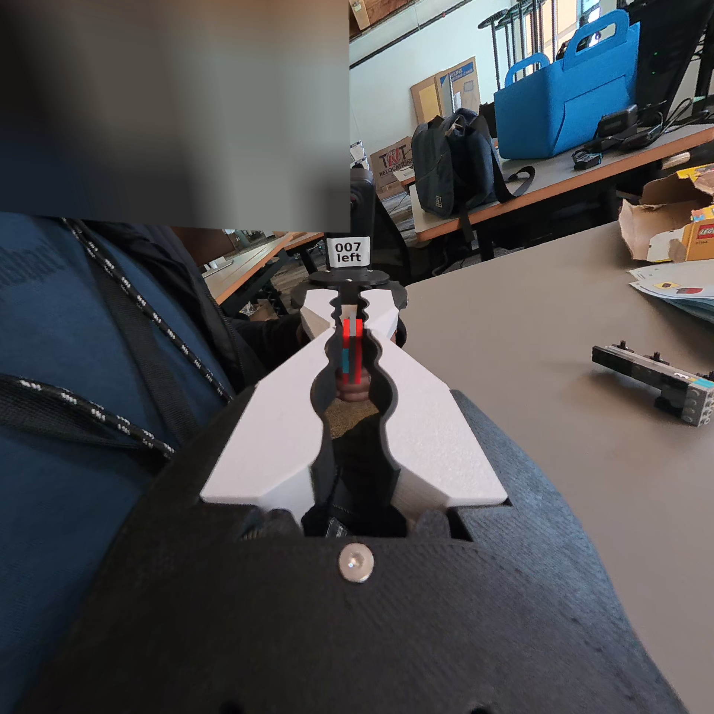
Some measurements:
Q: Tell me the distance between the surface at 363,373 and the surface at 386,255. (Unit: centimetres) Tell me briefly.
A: Roughly 132.8 cm in a straight line.
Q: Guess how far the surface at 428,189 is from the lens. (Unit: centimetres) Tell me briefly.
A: Roughly 106.4 cm from the viewpoint.
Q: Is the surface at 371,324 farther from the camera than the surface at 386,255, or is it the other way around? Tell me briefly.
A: The surface at 386,255.
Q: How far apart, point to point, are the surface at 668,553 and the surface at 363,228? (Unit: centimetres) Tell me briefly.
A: 29.1 cm
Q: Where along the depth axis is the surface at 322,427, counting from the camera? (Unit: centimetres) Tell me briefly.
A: The depth is 8.1 cm.
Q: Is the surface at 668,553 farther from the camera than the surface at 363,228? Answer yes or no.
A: No
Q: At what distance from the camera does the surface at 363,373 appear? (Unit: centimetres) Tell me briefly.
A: Roughly 26.4 cm from the viewpoint.
